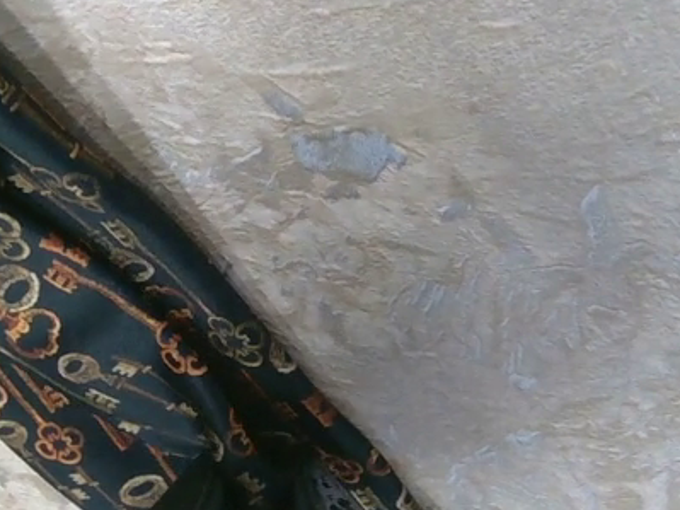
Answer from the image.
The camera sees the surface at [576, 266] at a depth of 116 millimeters.
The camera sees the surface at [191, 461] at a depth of 126 millimeters.
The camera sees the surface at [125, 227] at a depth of 109 millimeters.
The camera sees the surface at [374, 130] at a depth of 105 millimeters.
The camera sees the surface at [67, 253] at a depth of 111 millimeters.
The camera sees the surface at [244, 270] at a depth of 122 millimeters.
